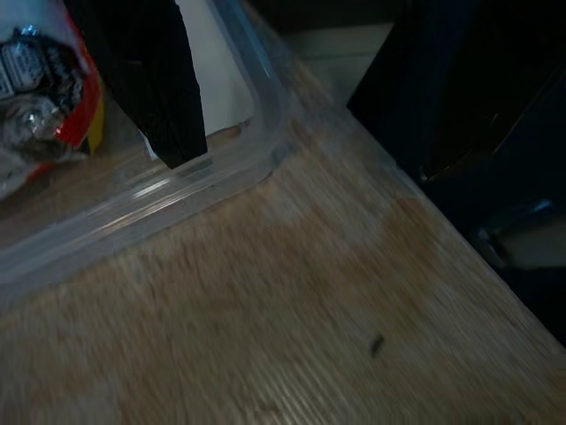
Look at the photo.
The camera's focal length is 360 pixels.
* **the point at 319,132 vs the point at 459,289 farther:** point at 319,132
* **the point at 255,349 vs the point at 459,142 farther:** point at 255,349
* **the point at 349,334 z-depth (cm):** 14.6
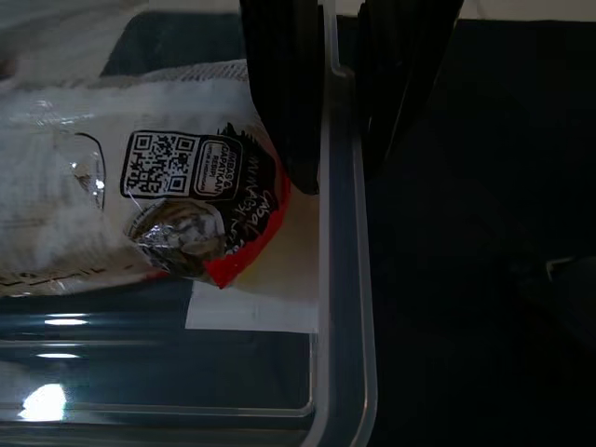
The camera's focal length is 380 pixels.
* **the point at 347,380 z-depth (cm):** 6.9
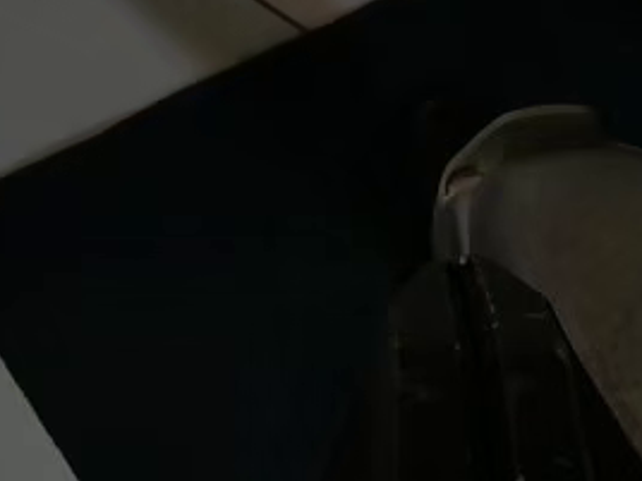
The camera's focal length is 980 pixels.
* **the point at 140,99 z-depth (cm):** 62.8
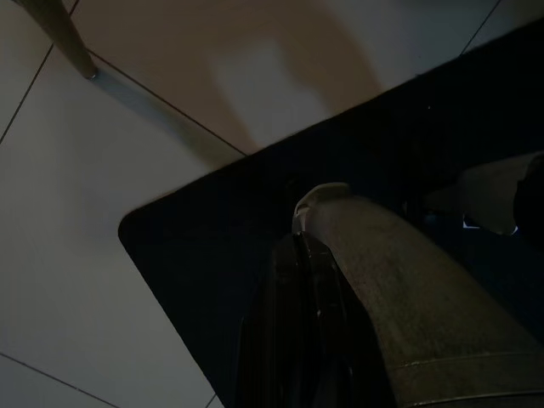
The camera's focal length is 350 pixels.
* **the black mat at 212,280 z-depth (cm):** 65.5
